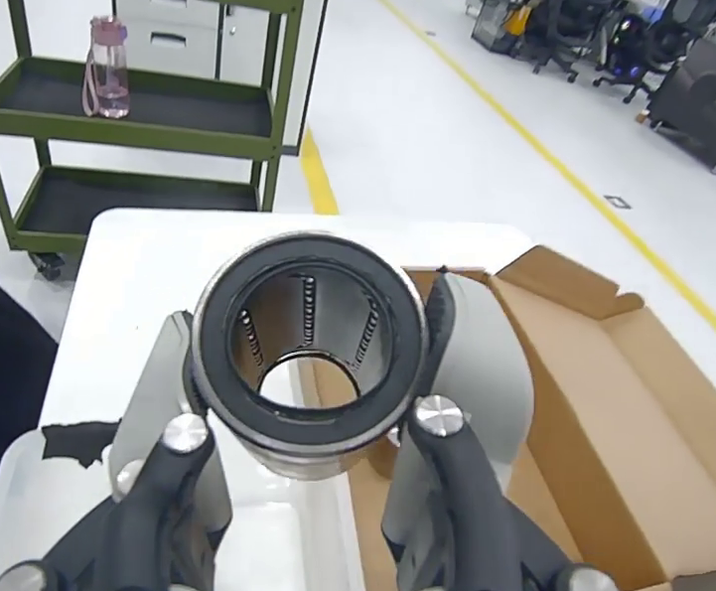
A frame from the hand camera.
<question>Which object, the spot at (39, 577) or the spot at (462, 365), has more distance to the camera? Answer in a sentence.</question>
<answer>The farther one is the spot at (462, 365).</answer>
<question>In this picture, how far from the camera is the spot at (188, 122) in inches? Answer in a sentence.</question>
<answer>It's about 45.0 inches away.</answer>
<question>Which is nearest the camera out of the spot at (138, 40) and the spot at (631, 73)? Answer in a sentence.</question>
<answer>The closer one is the spot at (138, 40).</answer>
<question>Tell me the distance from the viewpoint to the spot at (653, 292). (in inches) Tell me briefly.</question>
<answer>69.9 inches, roughly.</answer>
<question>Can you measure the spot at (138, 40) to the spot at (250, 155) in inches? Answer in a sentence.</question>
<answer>I get 39.3 inches.</answer>
